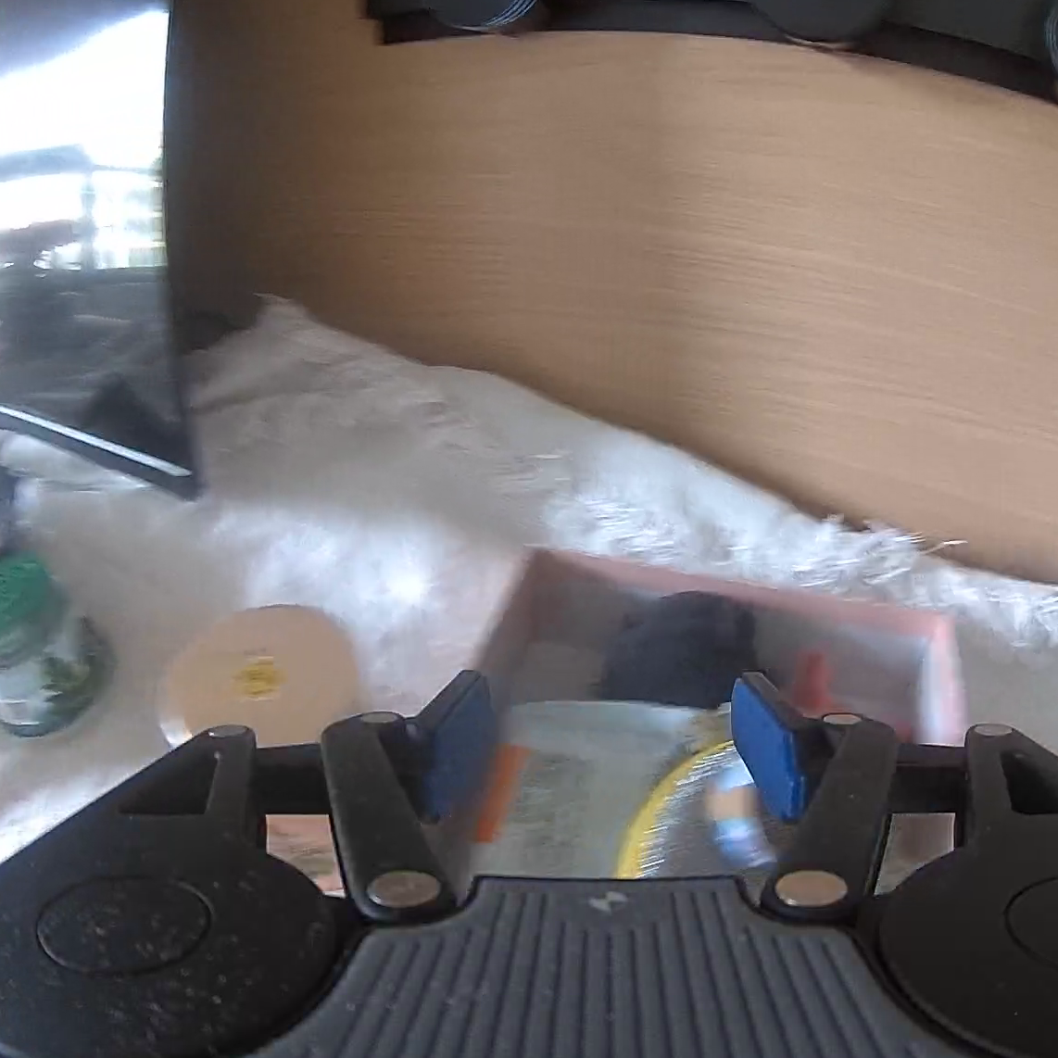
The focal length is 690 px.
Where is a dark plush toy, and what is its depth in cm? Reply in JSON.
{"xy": [684, 652], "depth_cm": 25.8}
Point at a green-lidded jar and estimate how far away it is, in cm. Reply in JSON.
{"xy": [35, 661], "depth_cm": 24.1}
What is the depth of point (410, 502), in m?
0.347
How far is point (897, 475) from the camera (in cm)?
33.6
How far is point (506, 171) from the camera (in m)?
0.314
